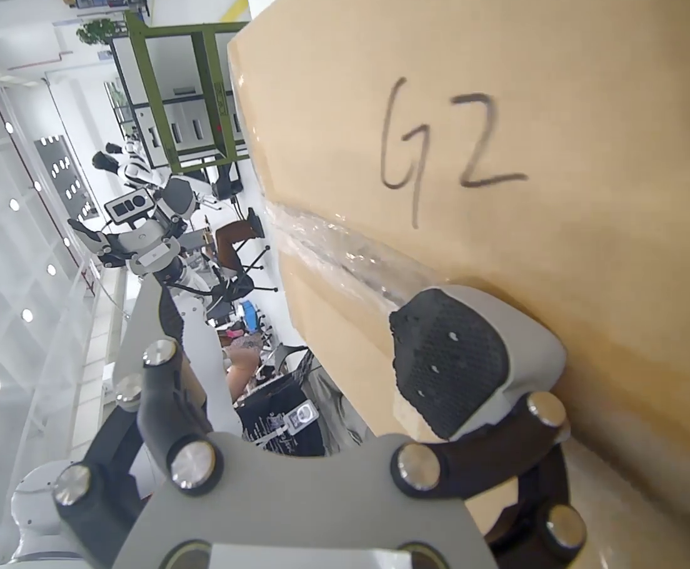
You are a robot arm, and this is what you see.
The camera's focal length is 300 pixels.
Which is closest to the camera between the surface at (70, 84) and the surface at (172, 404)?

The surface at (172, 404)

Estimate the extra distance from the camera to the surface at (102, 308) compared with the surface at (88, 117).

About 0.82 m

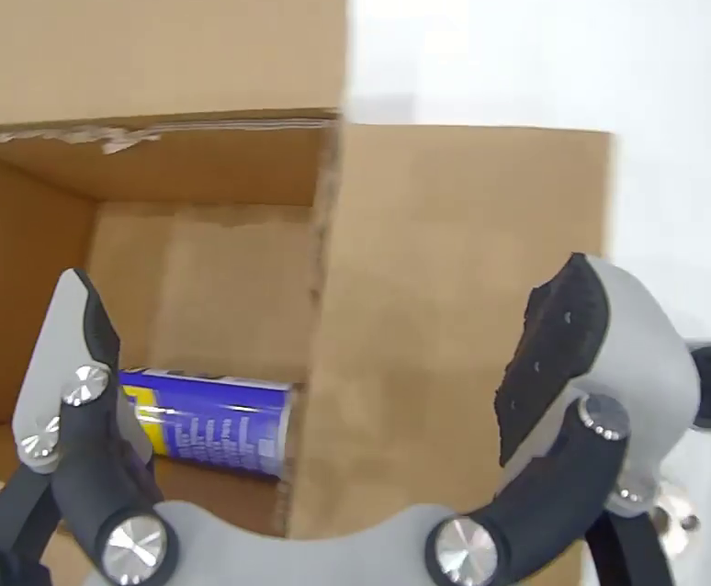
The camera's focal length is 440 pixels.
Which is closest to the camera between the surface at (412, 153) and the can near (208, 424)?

The surface at (412, 153)

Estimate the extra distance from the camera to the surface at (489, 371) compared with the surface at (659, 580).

About 0.12 m

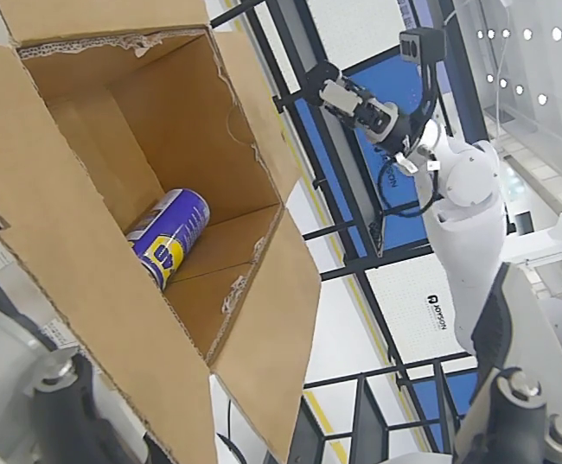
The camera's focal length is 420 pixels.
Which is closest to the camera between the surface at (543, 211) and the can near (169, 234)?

The can near (169, 234)

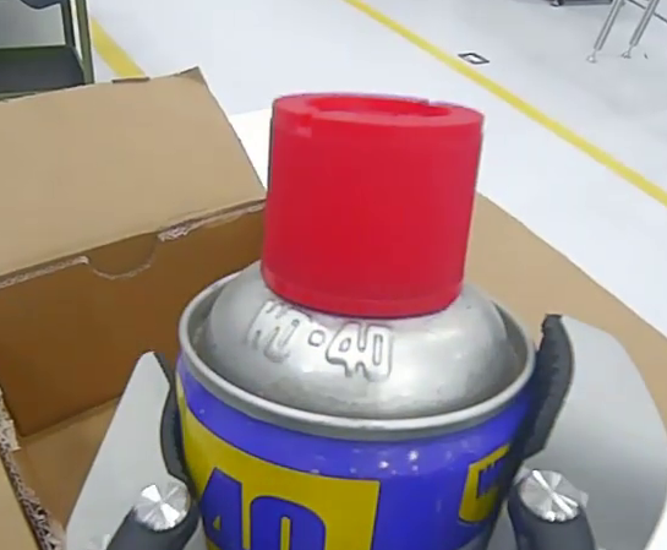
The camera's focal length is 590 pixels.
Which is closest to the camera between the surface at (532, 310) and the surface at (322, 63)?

The surface at (532, 310)

